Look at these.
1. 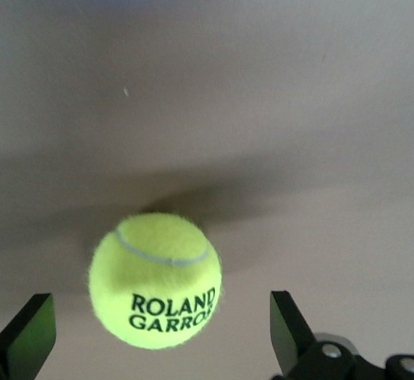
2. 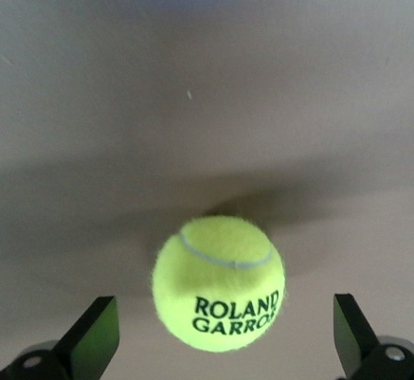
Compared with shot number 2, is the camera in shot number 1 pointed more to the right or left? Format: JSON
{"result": "right"}
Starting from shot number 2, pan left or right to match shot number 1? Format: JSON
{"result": "right"}
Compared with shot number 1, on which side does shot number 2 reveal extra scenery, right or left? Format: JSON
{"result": "left"}
